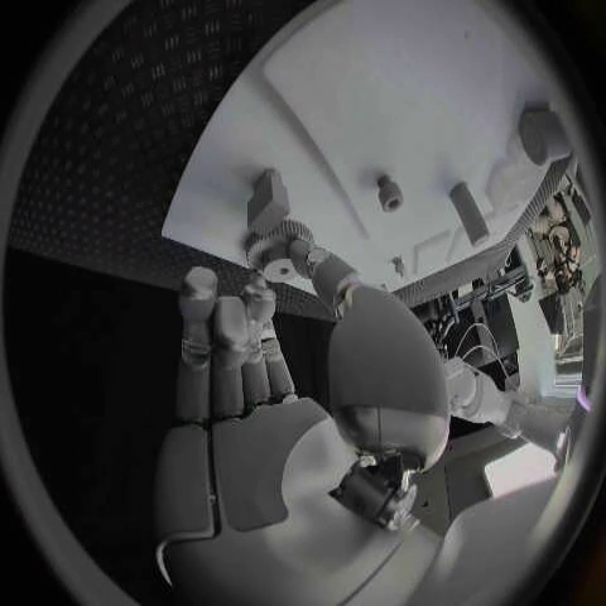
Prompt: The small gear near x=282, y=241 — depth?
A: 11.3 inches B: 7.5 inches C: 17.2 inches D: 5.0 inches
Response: D: 5.0 inches

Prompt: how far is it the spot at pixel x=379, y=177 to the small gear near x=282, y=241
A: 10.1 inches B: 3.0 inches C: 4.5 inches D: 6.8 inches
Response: B: 3.0 inches

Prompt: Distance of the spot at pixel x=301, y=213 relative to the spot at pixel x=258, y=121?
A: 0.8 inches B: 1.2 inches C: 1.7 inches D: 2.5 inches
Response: D: 2.5 inches

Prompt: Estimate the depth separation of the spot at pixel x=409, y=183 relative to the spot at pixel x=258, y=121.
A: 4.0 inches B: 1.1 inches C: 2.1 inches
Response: B: 1.1 inches

